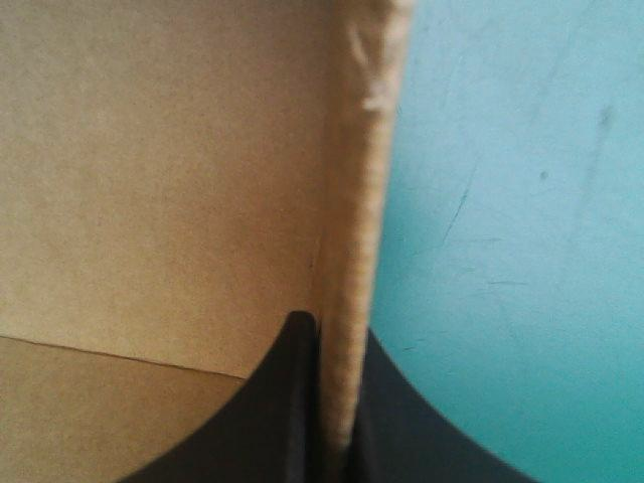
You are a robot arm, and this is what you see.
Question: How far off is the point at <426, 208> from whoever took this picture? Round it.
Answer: 23cm

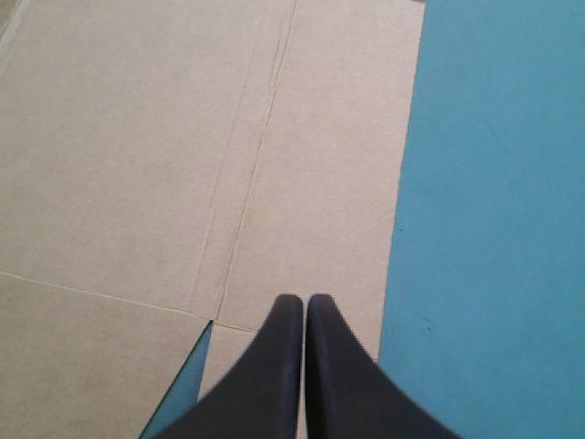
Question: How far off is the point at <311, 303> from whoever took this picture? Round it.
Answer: 11cm

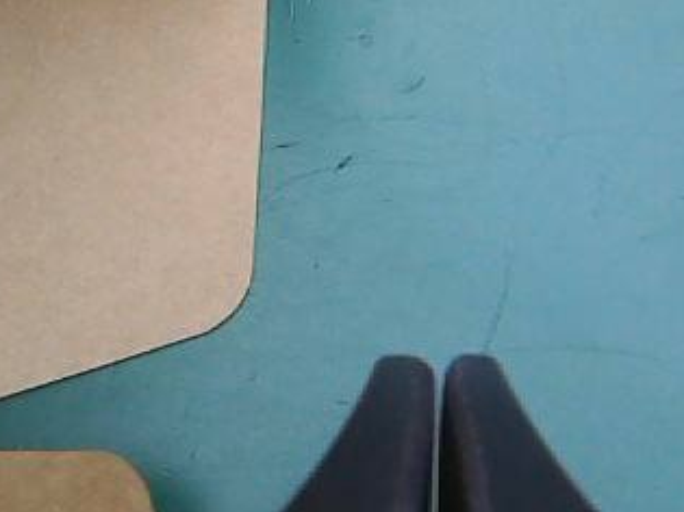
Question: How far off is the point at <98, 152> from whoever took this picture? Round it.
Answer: 32cm

